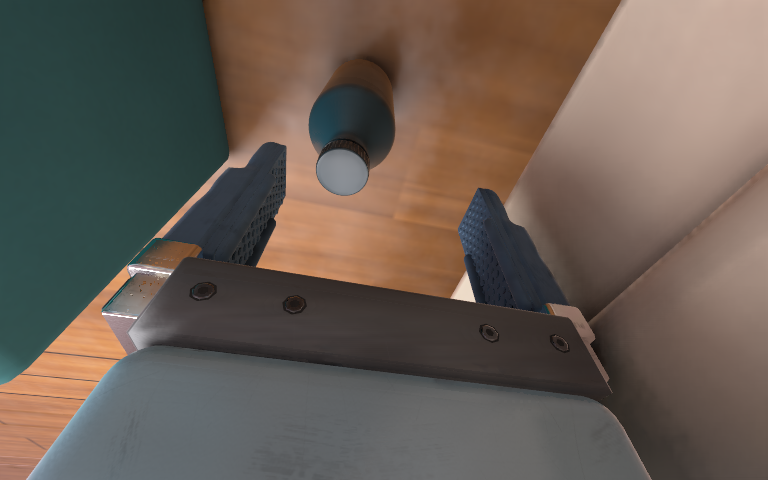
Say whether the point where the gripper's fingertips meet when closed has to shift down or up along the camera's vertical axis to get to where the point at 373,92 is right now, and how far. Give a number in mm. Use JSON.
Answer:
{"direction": "up", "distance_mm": 81}

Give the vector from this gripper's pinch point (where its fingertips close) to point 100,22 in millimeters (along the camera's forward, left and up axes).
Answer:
(15, 158, 98)

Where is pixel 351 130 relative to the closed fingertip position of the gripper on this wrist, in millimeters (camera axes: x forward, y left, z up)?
(42, 20, 47)

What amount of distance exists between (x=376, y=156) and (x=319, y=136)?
43 millimetres

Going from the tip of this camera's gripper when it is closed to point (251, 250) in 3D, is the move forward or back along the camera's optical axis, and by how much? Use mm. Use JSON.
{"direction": "back", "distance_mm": 42}

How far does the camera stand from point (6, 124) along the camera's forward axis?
12.9cm

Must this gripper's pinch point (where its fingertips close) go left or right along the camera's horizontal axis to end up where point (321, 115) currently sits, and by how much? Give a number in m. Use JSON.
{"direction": "left", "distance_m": 0.042}

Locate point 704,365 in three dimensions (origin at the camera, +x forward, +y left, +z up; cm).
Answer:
(5.9, -6.4, -2.5)

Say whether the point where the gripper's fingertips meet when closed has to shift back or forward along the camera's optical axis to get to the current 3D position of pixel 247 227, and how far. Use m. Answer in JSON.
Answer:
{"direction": "back", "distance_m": 0.058}

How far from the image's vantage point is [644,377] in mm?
70

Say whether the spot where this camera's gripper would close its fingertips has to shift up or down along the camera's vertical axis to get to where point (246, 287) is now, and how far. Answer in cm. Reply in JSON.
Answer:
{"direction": "down", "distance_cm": 3.5}

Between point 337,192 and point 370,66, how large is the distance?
158 millimetres

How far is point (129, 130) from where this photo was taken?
0.642 feet

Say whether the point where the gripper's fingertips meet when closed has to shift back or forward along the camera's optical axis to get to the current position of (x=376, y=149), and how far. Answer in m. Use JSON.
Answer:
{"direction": "forward", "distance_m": 0.060}

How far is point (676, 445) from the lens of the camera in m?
0.062

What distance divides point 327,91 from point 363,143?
0.169 ft

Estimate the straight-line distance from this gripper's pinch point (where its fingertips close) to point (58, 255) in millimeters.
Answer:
177

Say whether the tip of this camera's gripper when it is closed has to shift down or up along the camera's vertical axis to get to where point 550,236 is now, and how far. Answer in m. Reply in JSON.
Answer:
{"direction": "down", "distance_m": 0.023}

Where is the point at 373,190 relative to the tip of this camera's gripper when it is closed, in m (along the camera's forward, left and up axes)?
(0.238, 0.012, 0.040)

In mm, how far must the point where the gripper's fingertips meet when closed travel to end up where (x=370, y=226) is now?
276
